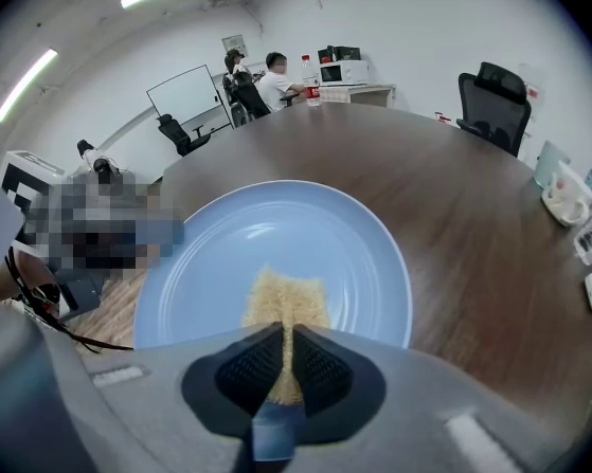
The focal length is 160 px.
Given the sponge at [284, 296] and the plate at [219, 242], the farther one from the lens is the plate.
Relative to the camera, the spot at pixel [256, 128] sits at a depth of 53.5 cm.
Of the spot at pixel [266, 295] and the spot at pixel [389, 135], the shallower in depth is the spot at pixel [266, 295].
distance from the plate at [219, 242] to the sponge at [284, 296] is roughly 11.6 cm
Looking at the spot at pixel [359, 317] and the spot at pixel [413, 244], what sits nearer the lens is the spot at pixel [359, 317].
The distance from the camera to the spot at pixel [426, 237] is 14.6 cm.
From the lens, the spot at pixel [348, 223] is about 15.5 cm away.
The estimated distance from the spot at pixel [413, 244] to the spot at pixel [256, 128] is 63.1 cm.
